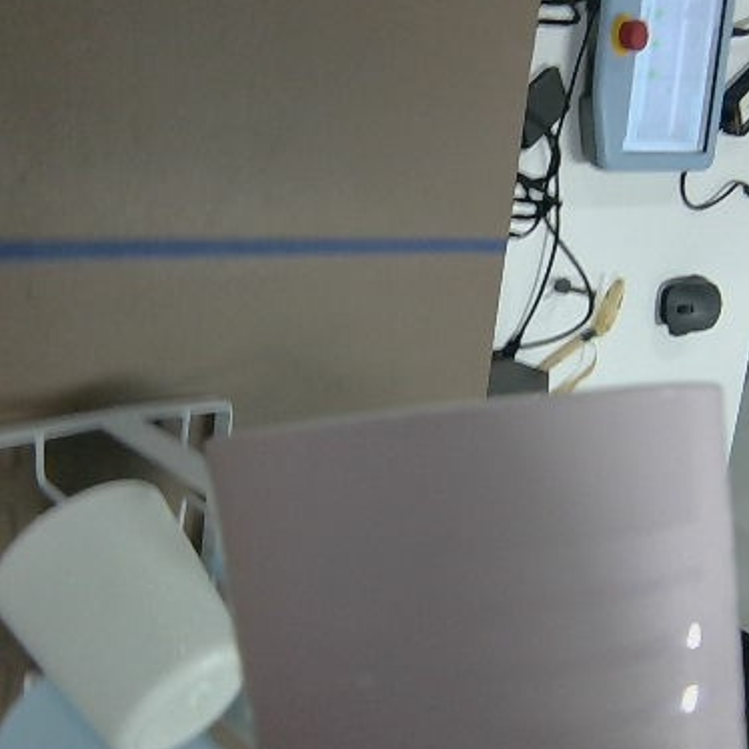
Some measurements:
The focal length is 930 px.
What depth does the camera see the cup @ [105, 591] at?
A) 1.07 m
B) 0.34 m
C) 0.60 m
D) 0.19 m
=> B
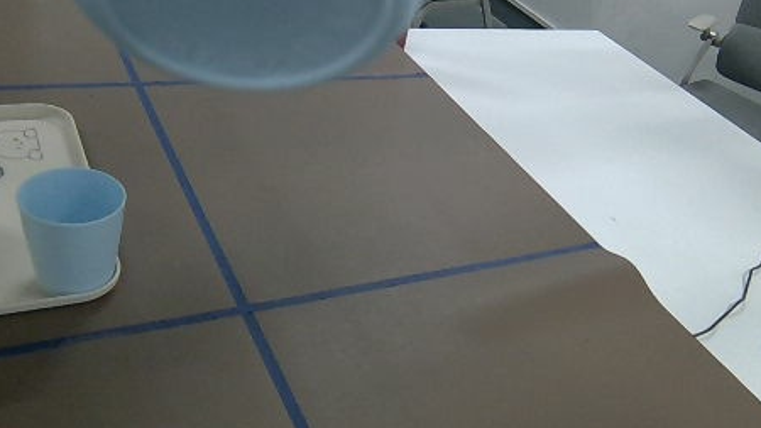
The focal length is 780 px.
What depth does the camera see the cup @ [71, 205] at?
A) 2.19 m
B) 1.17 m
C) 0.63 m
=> C
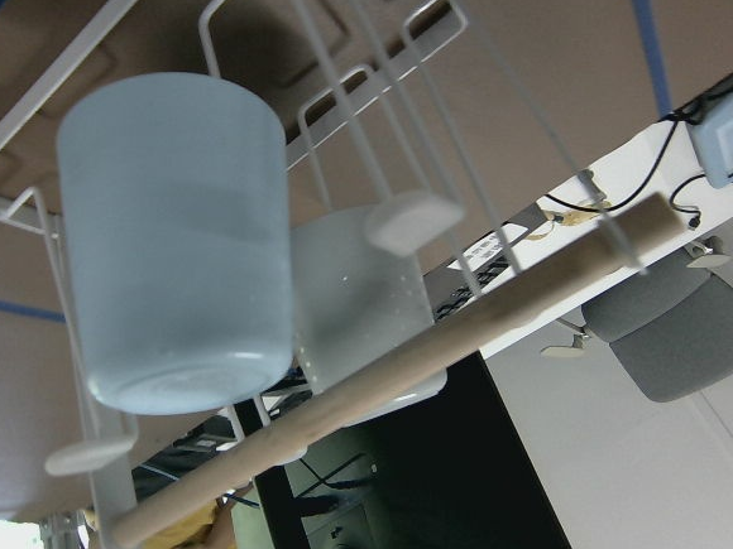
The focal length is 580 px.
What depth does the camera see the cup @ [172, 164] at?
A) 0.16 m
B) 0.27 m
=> A
